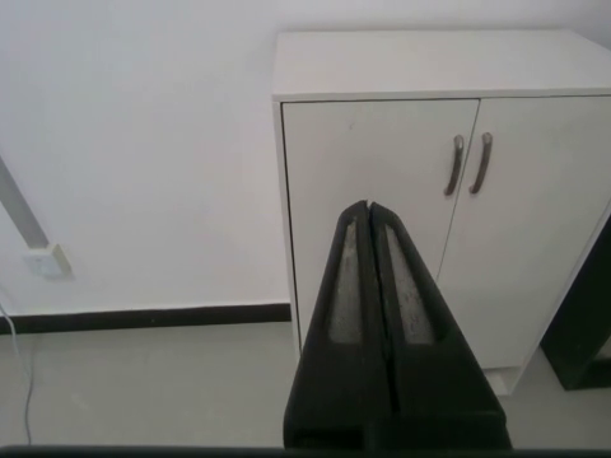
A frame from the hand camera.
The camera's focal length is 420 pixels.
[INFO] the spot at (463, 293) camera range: 728 mm.
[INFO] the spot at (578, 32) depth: 716 mm.
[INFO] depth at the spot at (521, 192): 586 mm.
